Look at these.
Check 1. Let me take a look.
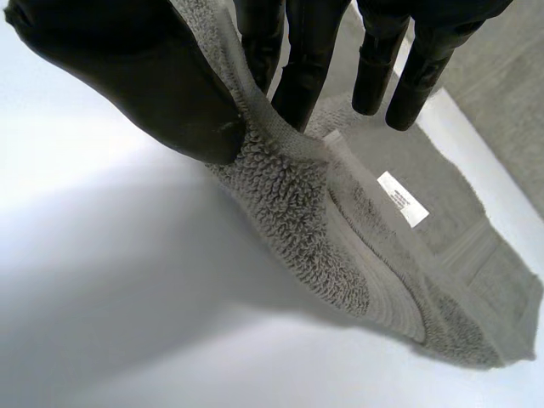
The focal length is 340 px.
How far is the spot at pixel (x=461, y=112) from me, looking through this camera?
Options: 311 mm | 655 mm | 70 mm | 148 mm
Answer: 655 mm
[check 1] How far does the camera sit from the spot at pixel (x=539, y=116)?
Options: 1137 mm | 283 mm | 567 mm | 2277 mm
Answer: 567 mm
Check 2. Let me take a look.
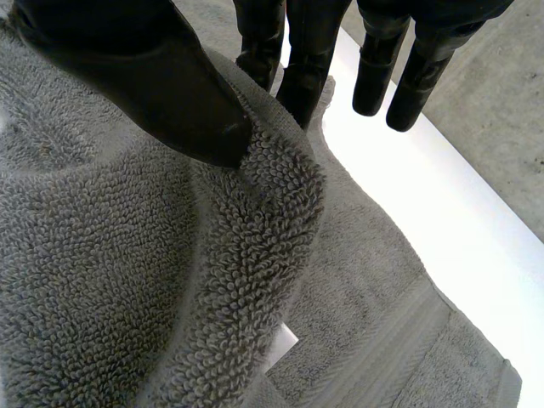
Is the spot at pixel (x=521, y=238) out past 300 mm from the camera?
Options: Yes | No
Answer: Yes
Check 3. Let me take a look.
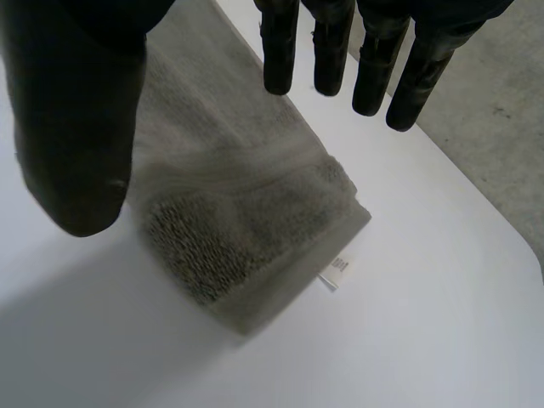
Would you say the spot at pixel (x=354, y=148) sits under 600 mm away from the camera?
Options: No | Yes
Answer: Yes
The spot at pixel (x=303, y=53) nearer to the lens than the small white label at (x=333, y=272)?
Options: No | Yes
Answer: No
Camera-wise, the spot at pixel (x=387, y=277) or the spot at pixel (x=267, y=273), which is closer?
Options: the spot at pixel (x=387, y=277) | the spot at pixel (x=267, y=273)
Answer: the spot at pixel (x=267, y=273)
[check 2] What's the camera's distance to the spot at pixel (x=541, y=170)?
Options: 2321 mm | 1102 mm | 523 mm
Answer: 523 mm
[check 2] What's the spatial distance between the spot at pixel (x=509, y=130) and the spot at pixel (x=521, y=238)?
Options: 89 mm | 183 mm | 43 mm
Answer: 183 mm
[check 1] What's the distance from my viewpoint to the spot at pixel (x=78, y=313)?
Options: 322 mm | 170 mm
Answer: 170 mm
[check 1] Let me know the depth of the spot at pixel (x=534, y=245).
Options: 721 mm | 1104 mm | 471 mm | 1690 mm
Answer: 471 mm
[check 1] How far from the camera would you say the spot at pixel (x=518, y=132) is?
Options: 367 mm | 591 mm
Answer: 591 mm
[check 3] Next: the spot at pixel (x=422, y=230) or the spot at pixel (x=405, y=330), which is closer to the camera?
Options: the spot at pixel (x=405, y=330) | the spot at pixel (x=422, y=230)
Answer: the spot at pixel (x=405, y=330)
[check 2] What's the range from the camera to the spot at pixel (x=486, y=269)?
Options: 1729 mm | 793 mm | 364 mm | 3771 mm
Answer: 364 mm
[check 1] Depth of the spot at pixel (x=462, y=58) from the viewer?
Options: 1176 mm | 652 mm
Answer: 652 mm
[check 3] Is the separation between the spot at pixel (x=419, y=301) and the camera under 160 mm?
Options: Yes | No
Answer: No
